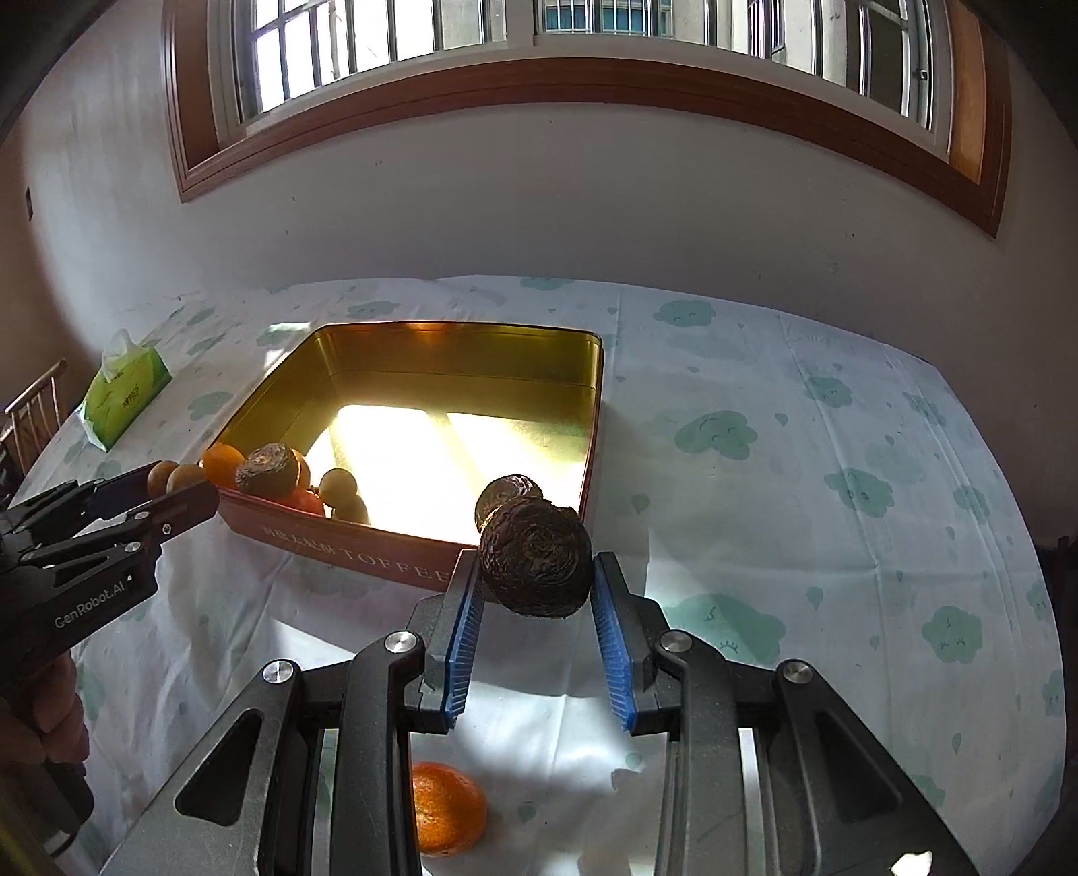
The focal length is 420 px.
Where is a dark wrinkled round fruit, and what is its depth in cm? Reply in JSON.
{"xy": [496, 490], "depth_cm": 21.4}
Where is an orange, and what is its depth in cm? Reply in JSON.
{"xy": [451, 804], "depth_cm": 10.7}
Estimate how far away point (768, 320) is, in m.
0.384
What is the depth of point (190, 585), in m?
0.191
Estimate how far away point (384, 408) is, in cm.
30.0
